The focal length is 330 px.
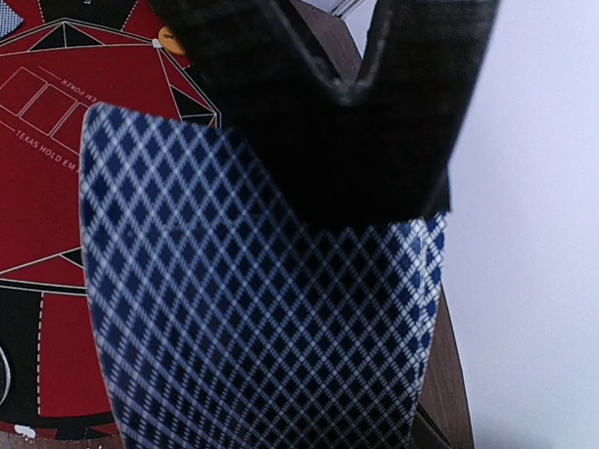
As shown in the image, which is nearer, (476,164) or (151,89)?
(151,89)

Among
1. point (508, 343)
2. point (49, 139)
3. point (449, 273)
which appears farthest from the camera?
point (449, 273)

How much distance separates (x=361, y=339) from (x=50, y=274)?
9.06 inches

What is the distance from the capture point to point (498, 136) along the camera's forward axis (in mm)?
437

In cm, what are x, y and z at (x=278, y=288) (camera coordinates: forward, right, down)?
(5.6, -0.4, 1.1)

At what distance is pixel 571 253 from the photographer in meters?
0.359

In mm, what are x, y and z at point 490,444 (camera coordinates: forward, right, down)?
(424, 333, 385)

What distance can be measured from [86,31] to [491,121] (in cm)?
55.7

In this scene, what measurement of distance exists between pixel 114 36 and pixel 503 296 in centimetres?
62.0

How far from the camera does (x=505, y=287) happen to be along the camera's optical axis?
0.435 m

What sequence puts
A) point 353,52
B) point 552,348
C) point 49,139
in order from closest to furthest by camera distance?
point 49,139 < point 552,348 < point 353,52

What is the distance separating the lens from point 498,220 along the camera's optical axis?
444 millimetres

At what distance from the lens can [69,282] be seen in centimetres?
19.7

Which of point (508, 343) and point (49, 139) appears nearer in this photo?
point (49, 139)

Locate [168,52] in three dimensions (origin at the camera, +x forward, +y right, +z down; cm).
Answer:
(31.6, -14.5, -19.1)

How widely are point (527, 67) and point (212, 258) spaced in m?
0.552

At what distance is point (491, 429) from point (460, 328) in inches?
7.90

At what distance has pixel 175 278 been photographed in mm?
48

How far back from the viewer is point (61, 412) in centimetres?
16.1

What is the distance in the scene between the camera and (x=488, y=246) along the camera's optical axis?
1.499 feet

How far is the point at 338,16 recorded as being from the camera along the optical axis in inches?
25.55

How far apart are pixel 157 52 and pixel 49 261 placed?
244mm

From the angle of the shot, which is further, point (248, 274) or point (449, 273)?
point (449, 273)
